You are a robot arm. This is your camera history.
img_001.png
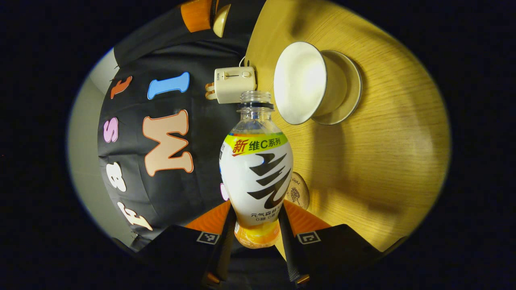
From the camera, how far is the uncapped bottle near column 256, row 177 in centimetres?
8
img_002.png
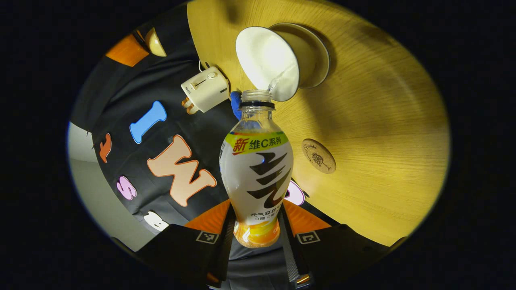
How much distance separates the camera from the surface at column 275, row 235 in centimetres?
11
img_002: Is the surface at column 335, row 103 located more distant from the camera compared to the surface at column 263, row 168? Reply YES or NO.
YES
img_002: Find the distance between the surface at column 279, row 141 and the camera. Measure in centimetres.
9
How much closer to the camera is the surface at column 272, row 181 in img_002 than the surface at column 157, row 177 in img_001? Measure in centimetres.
54
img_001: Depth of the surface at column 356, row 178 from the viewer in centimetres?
11
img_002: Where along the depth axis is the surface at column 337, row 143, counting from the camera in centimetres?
18
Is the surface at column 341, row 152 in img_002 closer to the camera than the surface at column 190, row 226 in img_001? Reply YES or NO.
NO
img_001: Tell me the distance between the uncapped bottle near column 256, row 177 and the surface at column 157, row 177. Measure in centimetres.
86
